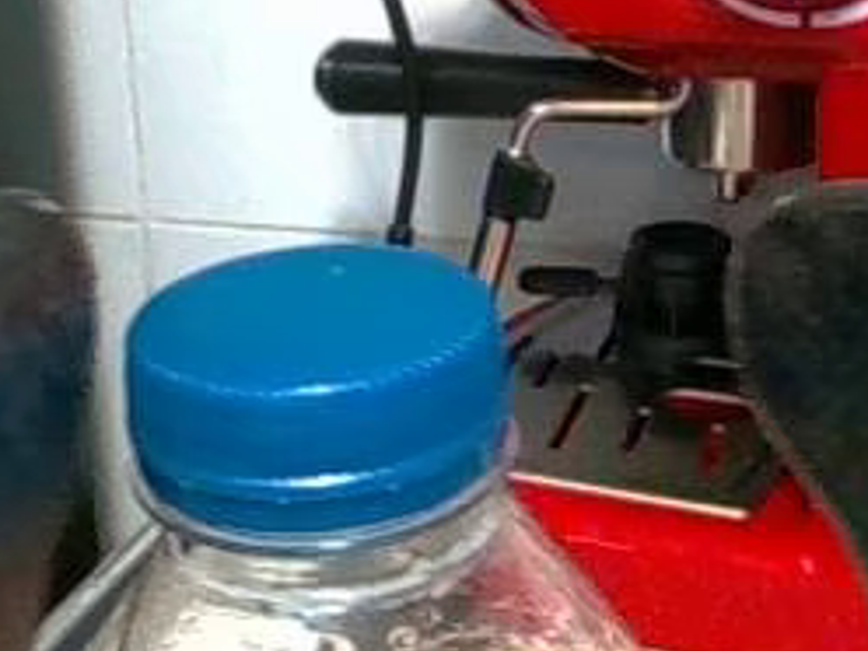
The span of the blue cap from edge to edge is 1.3 inches.
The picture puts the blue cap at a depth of 4.5 inches.
